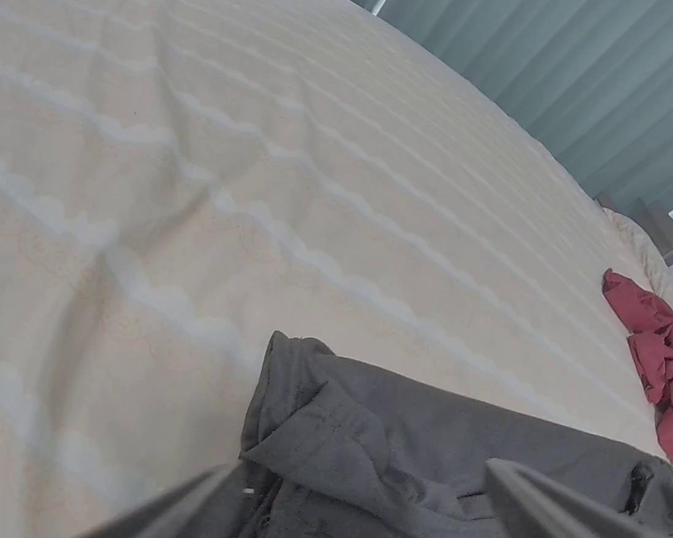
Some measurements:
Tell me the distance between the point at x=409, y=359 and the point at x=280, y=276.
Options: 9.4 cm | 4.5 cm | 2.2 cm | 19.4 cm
9.4 cm
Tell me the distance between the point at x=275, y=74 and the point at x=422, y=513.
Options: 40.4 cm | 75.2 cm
40.4 cm
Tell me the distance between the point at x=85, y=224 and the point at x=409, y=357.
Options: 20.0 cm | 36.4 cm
20.0 cm
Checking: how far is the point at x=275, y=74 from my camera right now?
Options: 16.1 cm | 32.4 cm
32.4 cm
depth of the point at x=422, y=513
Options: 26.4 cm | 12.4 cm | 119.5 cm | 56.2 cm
12.4 cm
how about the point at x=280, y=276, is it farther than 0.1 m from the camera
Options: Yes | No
Yes
